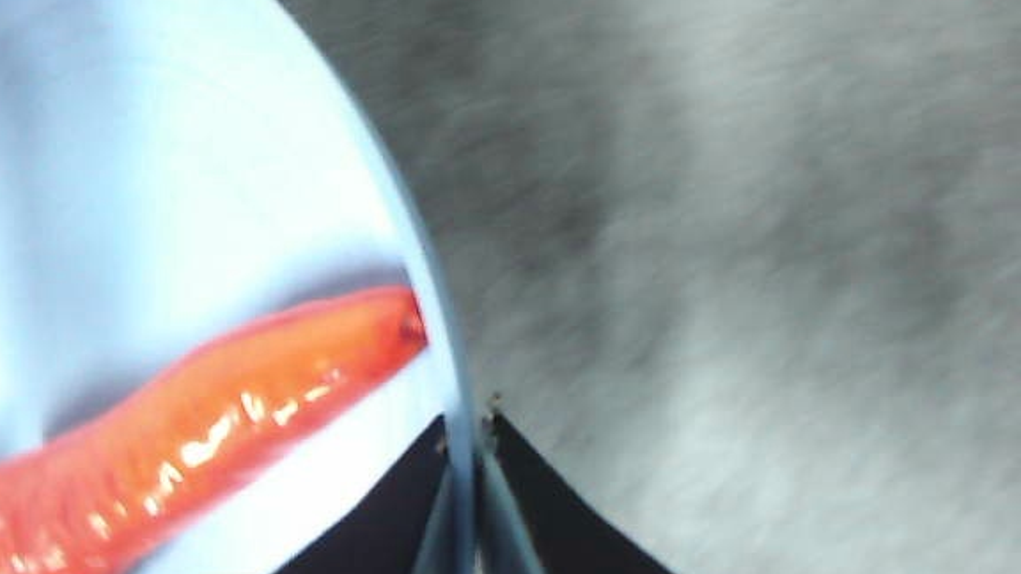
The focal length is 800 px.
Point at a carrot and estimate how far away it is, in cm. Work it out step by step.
Location: (66, 514)
Edge pixels: (124, 401), (191, 518)
Apparent size = sqrt((191 - 124)**2 + (518 - 401)**2) = 135 px
Physical size ~ 2.8 cm
Distance = focal length * physical size / apparent size = 800 * 2.8 / 135 = 16.6 cm
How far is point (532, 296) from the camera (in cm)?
17.5
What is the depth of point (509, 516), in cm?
9.7
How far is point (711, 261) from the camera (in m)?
0.15
